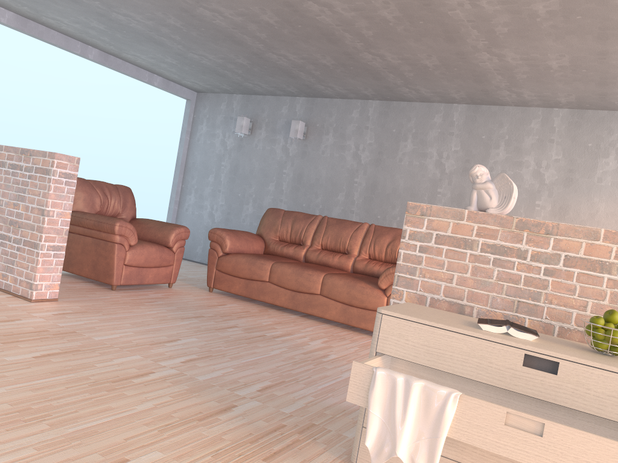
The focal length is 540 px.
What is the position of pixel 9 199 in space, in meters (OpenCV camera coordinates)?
(-2.19, -0.24, 3.92)

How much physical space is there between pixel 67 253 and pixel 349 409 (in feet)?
10.9

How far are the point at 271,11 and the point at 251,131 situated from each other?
128 inches

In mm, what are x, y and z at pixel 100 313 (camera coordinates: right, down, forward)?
(-1457, 576, 3740)

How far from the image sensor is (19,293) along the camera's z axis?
3803 millimetres

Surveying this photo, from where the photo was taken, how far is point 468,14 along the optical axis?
12.0ft

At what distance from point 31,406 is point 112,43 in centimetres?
493

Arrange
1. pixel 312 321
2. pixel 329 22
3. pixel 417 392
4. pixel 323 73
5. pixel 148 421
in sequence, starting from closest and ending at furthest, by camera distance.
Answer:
pixel 417 392, pixel 148 421, pixel 329 22, pixel 312 321, pixel 323 73

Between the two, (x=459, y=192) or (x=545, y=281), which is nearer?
(x=545, y=281)

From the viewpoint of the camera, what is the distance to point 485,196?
7.69ft

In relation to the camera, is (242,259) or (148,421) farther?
(242,259)

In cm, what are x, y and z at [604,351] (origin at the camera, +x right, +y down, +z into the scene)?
(103, 42, 187)

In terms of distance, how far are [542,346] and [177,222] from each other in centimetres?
678

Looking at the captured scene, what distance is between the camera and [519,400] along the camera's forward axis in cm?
188

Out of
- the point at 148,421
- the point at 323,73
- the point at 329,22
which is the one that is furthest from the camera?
the point at 323,73

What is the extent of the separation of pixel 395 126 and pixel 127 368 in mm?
4612

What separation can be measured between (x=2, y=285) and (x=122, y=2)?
2556 millimetres

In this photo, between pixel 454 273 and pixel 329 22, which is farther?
pixel 329 22

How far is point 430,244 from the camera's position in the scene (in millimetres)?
2395

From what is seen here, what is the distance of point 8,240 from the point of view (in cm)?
390

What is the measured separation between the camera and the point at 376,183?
21.2ft

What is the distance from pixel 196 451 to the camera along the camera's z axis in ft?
6.35

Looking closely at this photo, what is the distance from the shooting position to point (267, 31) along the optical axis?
4723 mm
